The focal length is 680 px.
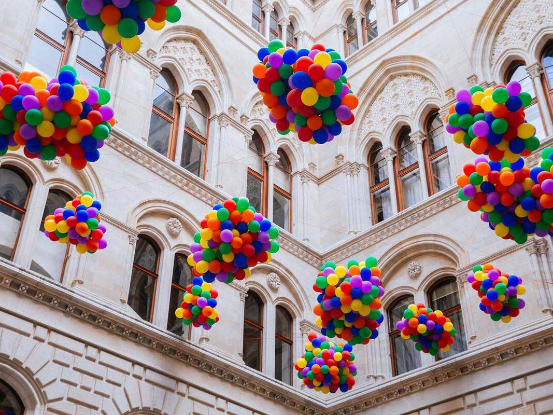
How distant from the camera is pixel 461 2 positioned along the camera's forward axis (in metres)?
18.7

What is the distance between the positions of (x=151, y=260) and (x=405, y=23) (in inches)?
426

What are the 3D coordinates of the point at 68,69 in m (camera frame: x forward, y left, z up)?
(8.92, 2.72, 1.80)

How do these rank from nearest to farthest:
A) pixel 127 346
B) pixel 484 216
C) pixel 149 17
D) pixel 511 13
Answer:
1. pixel 149 17
2. pixel 484 216
3. pixel 127 346
4. pixel 511 13

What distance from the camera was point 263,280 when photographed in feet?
54.0

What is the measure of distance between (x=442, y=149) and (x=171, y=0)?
1105 cm

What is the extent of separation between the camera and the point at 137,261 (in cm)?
1398

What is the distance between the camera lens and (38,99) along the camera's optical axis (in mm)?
8418

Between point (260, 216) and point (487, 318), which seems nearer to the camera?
point (260, 216)

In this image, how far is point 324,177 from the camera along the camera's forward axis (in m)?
19.9

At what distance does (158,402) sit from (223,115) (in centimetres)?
804

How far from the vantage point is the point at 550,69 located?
1596 centimetres

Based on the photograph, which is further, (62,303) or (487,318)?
(487,318)

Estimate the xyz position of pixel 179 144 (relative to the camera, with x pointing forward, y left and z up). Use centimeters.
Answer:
(1631, 232, 151)

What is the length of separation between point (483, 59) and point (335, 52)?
9482 millimetres

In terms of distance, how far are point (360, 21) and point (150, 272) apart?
40.5ft

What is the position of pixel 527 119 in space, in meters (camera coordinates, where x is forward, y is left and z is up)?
(15.87, -5.87, 2.05)

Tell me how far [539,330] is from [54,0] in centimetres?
1241

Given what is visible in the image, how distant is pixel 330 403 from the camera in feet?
51.7

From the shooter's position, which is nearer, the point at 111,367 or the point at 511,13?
the point at 111,367

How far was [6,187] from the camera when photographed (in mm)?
12352

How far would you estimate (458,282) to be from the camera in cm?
1508

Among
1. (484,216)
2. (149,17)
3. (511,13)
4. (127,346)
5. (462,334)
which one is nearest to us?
(149,17)
